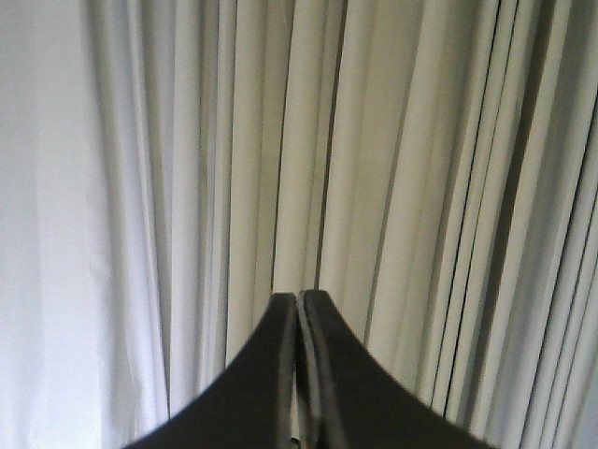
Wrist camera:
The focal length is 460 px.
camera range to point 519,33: 968 mm
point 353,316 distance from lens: 1169 mm
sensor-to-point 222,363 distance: 1179 mm
